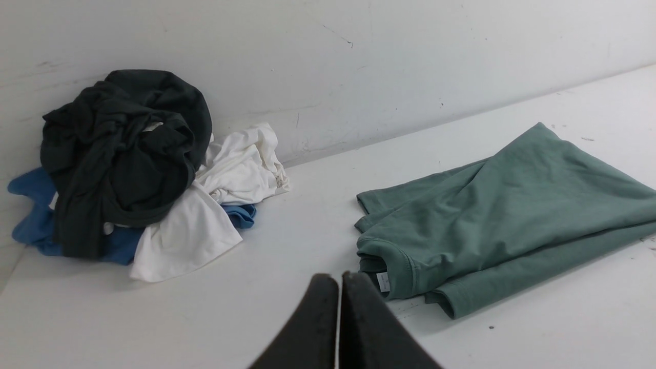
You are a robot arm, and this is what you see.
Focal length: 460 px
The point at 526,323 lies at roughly 16.8 inches from the camera.
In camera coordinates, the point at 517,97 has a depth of 34.3 inches.
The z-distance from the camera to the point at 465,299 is 17.2 inches.
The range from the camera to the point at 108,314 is 21.3 inches.
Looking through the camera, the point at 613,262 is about 18.7 inches away.
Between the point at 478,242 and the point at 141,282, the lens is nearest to the point at 478,242.
